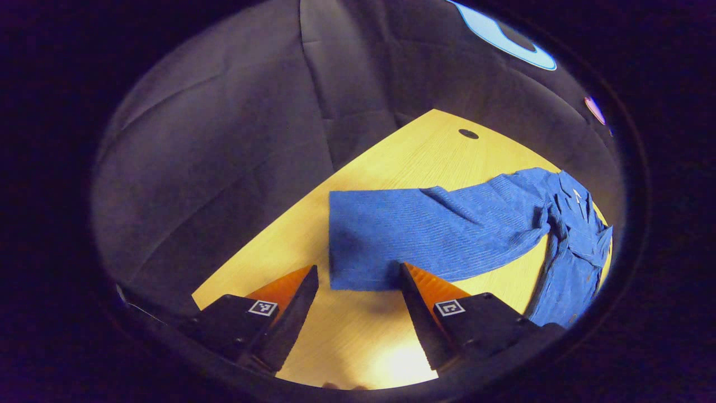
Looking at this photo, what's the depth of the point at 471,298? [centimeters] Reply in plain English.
The point at 471,298 is at a depth of 7.0 centimeters.
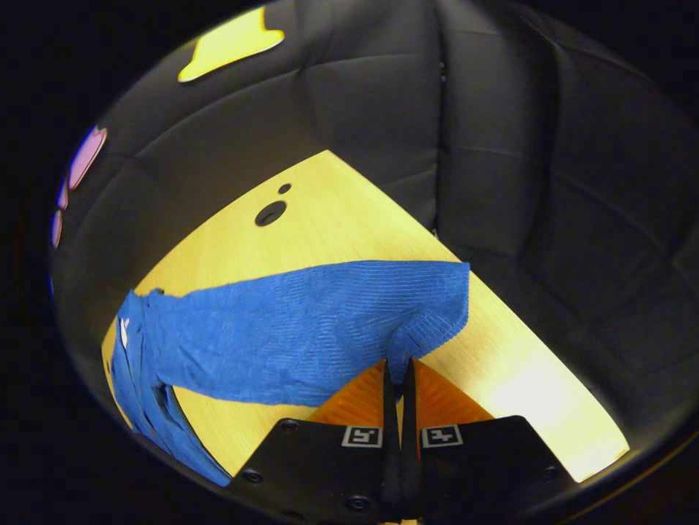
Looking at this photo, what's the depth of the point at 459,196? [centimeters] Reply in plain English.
The point at 459,196 is at a depth of 52.3 centimeters.
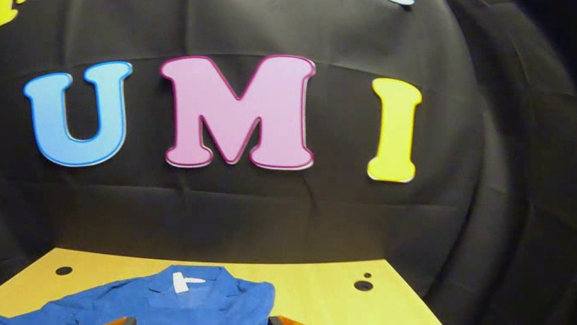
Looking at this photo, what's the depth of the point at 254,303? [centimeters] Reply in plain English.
The point at 254,303 is at a depth of 50.6 centimeters.
